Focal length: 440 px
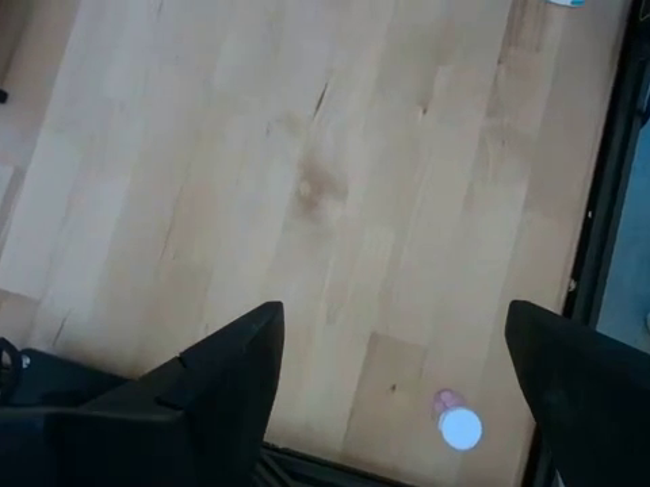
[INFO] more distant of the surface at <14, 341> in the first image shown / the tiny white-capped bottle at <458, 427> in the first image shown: surface at <14, 341> in the first image shown
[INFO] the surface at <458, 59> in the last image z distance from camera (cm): 37.1
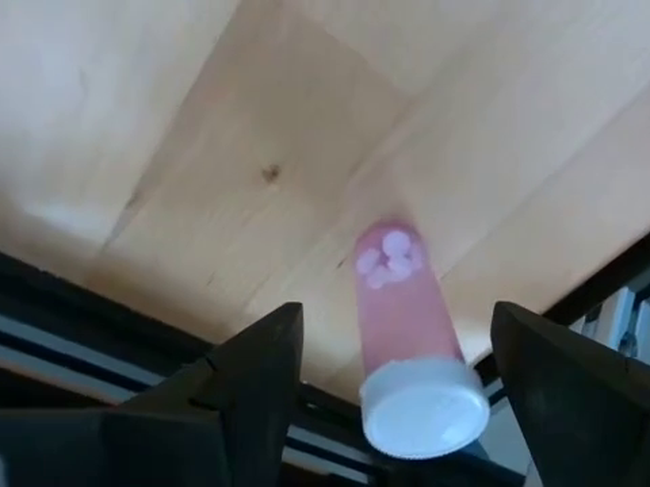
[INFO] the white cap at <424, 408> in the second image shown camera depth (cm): 9.2
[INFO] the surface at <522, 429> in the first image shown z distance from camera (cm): 34.2
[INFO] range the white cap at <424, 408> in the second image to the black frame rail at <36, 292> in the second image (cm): 12.4
